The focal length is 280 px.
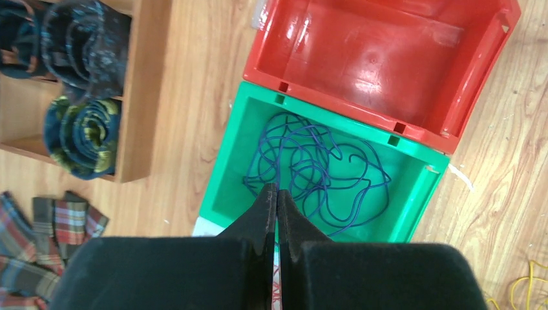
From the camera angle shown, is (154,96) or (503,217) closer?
(503,217)

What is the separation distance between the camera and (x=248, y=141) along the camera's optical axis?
0.843 ft

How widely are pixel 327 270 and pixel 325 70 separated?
266mm

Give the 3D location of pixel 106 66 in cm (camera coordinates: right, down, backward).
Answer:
(-16.6, -8.8, -26.5)

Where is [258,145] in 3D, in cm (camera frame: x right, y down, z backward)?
(-2.1, -1.3, -28.9)

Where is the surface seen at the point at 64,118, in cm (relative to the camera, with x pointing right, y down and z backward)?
(-23.1, -4.2, -29.7)

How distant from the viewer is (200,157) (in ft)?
1.053

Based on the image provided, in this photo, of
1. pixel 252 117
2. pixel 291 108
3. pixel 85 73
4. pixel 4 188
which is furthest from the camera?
pixel 4 188

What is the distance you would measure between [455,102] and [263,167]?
18.2cm

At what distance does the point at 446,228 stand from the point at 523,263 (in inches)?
2.85

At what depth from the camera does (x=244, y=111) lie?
222 millimetres

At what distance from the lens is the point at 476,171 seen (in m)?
0.257

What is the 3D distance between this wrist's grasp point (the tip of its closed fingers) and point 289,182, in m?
0.146

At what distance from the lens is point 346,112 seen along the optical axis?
0.203m

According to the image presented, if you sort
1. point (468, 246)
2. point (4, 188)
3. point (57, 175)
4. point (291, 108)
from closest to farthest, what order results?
point (291, 108), point (468, 246), point (57, 175), point (4, 188)

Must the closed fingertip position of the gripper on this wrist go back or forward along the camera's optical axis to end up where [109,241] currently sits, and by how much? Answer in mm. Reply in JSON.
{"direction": "back", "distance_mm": 115}

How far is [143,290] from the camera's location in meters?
0.031

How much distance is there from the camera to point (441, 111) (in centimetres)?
23.2

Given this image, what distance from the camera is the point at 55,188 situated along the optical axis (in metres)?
0.375

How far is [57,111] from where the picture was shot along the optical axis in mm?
292

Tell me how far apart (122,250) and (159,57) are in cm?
32.1

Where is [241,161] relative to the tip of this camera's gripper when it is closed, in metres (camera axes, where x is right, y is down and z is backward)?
(-0.034, -0.016, -0.109)

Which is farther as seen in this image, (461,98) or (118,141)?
(118,141)

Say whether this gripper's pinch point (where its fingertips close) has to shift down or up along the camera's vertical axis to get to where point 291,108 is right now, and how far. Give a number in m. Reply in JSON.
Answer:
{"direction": "up", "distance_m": 0.056}

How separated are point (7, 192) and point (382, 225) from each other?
0.503 metres

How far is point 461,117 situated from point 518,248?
14.2 cm

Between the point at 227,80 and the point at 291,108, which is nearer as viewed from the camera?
the point at 291,108
